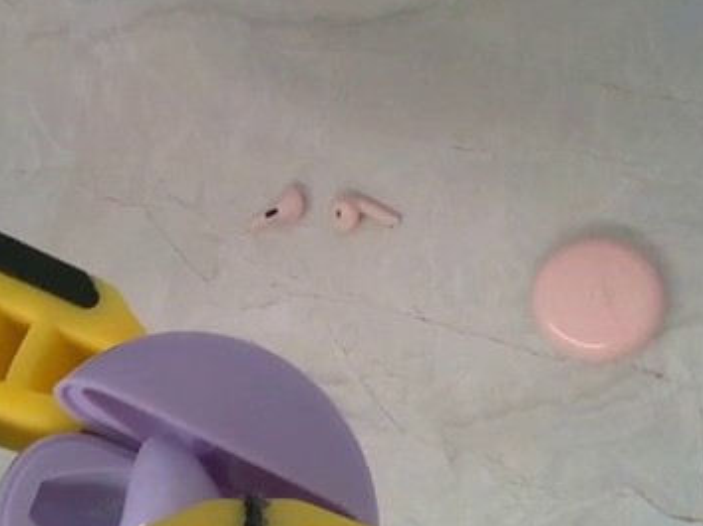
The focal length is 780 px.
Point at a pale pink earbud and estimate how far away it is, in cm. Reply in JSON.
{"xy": [354, 205], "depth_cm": 36.8}
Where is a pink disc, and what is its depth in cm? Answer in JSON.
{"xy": [596, 292], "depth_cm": 30.4}
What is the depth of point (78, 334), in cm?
11.9
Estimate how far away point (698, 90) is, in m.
0.321
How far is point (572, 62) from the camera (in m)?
0.346
